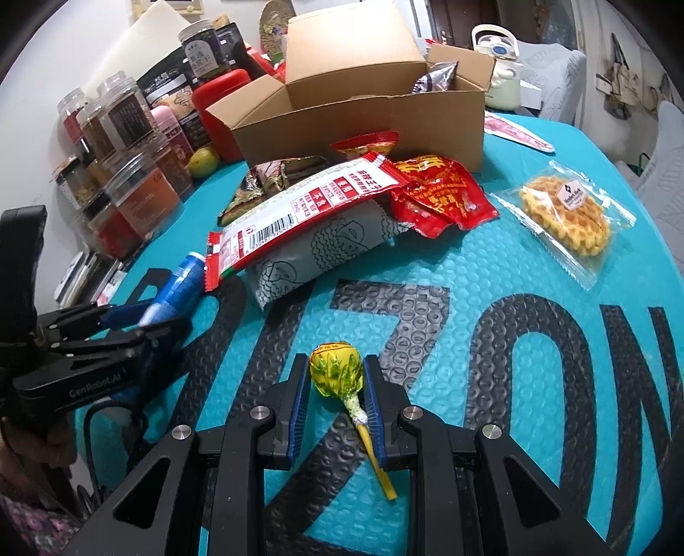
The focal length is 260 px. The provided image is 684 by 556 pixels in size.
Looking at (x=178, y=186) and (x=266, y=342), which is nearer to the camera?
(x=266, y=342)

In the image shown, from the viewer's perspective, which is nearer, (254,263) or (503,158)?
(254,263)

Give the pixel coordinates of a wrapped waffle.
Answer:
(564, 214)

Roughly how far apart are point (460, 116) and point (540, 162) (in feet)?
0.435

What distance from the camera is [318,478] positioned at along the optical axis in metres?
0.100

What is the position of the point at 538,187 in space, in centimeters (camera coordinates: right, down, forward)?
(15.7, -8.1, 14.8)

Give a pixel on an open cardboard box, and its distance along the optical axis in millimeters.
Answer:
(364, 124), 184 millimeters

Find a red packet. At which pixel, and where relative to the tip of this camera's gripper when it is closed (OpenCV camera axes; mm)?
(440, 193), offset (74, -107, 40)

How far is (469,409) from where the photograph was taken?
0.338 ft

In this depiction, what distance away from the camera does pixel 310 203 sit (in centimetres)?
14.7

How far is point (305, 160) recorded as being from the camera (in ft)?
0.640

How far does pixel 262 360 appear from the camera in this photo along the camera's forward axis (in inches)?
5.75

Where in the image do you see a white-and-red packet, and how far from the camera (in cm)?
[308,205], 14.6 cm

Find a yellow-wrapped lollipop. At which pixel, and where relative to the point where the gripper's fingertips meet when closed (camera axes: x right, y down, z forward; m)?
(334, 364), offset (-0.002, -0.006, -0.021)

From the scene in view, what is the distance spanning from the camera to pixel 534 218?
0.482ft

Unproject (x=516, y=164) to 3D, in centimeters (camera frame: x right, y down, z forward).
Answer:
(19.3, -13.7, 21.0)

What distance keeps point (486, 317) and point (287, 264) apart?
0.383 feet

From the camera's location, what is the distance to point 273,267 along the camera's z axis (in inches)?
5.84

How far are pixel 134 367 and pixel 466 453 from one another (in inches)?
5.87

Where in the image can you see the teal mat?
(513,321)

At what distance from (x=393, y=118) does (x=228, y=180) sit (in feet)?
0.845

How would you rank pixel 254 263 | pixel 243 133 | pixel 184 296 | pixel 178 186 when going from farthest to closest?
pixel 178 186
pixel 243 133
pixel 184 296
pixel 254 263

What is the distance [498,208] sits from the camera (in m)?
0.177
